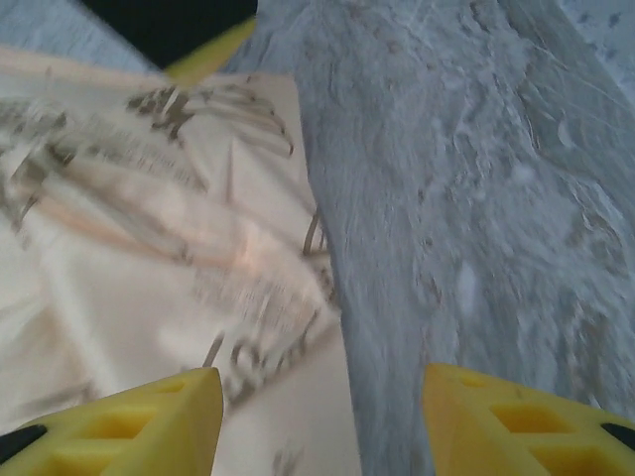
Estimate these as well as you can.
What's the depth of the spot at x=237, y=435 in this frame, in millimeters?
158 millimeters

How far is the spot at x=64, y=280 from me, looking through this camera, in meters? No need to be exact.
0.16 meters

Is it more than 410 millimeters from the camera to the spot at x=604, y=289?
no

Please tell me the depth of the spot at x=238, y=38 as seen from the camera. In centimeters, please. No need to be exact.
12 centimeters

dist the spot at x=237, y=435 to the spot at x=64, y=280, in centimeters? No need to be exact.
10 centimeters

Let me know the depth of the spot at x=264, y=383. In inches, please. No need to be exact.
7 inches

